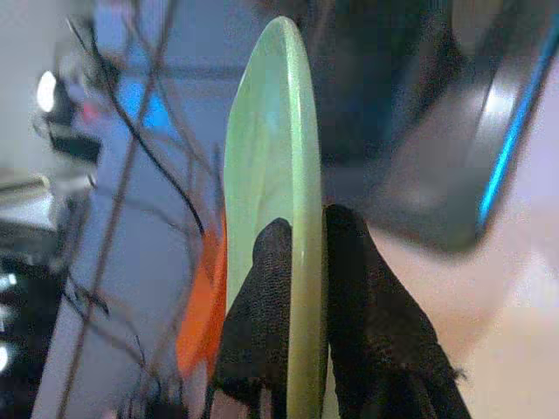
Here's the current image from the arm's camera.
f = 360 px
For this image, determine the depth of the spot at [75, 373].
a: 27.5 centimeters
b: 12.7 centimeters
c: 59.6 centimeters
c: 59.6 centimeters
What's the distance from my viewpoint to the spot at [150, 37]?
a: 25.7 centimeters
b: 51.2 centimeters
b: 51.2 centimeters
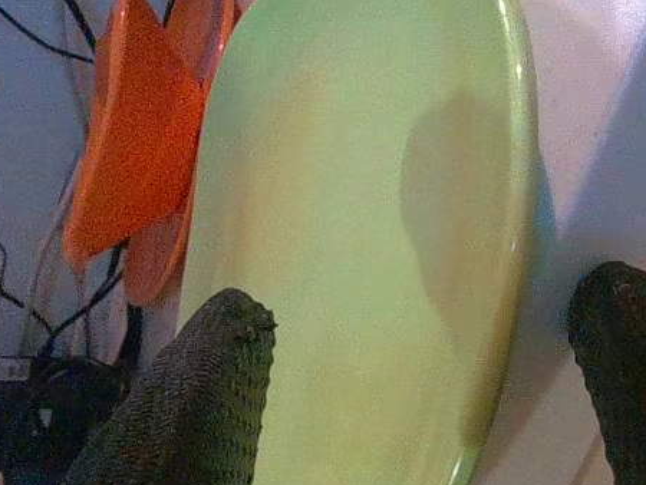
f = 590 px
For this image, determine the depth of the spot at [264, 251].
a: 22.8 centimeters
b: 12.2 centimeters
a: 22.8 centimeters
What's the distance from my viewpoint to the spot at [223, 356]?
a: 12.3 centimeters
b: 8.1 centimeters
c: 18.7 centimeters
b: 8.1 centimeters
